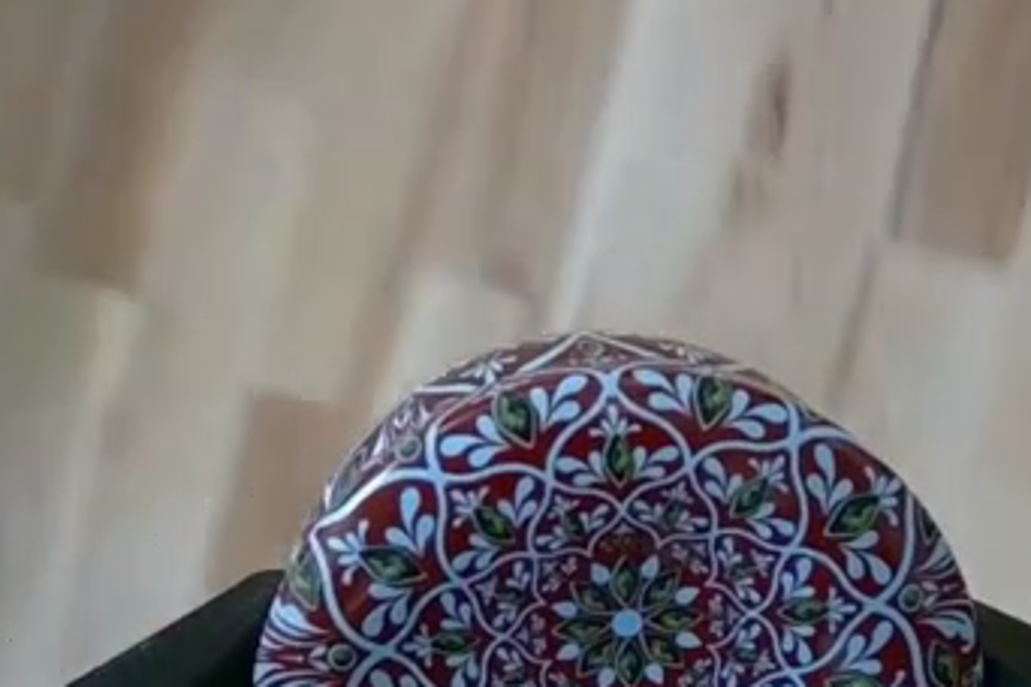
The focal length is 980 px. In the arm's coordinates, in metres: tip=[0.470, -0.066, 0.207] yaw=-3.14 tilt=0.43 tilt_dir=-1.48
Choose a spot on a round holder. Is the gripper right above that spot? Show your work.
Round holder: pixel (622, 661)
Where the gripper would land: (590, 642)
Error right in the picture ~ 0.002 m
Error up in the picture ~ 0.001 m
Picture right, in the arm's axes = (cos(yaw), sin(yaw)) = (cos(-3.14), sin(-3.14)) = (-1.000, -0.002)
Picture up, in the arm's axes = (-sin(yaw), cos(yaw)) = (0.002, -1.000)
Move = error right * picture right + error up * picture up = 0.002 * (-1.000, -0.002) + 0.001 * (0.002, -1.000) = (-0.002, -0.001) m
New position = tip + move = (0.470, -0.066) + (-0.002, -0.001) = (0.468, -0.067) m
Distance to move = sqrt((-0.002)**2 + (-0.001)**2) = 0.002 m
Lined up (within 0.02 m)? 0.002 < 0.02, so yes
